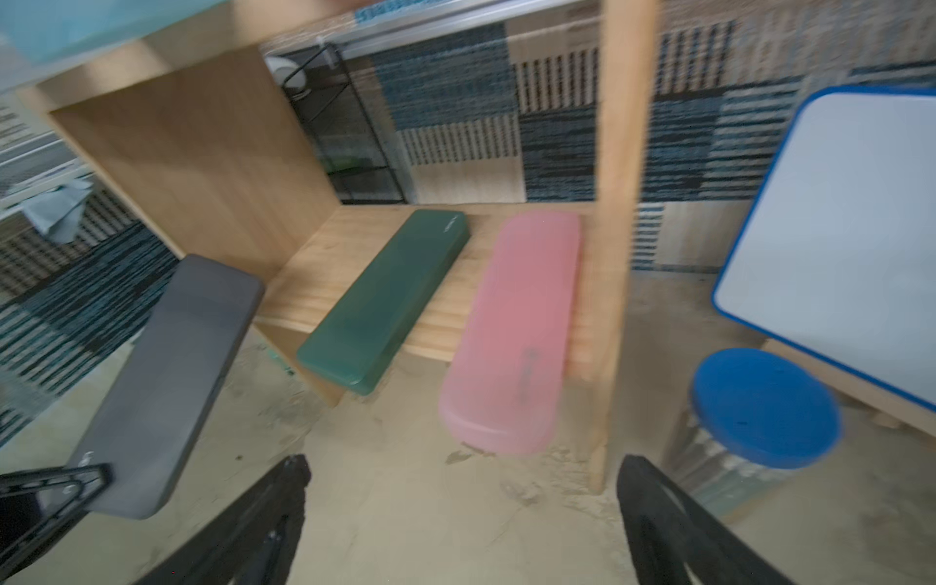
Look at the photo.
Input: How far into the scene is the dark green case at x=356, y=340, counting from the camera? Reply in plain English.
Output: Depth: 27.0 cm.
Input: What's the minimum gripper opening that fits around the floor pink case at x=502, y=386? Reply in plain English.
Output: Around 7.4 cm across.
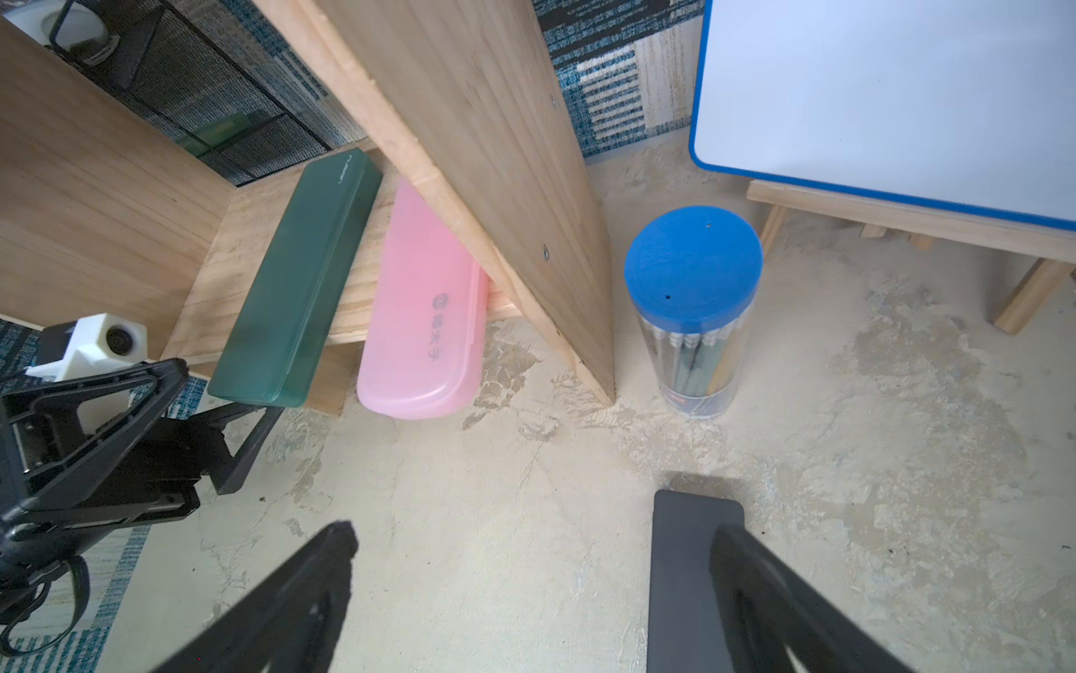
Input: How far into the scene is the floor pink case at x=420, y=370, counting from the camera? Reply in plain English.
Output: Depth: 20.5 cm.
